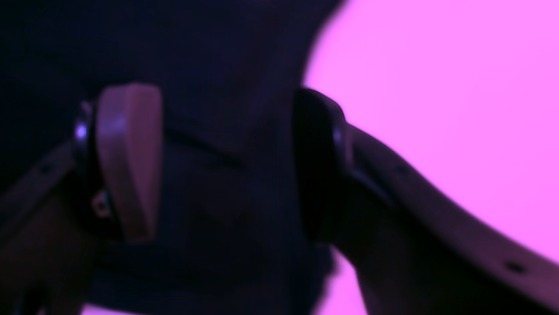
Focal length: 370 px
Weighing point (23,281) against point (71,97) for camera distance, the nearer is point (23,281).
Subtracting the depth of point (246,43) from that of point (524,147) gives eleven centimetres.
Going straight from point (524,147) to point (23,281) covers thirty-three centimetres.
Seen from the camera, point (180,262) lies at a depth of nineteen centimetres.
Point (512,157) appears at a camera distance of thirty centimetres.
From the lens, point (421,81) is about twenty-five centimetres away.
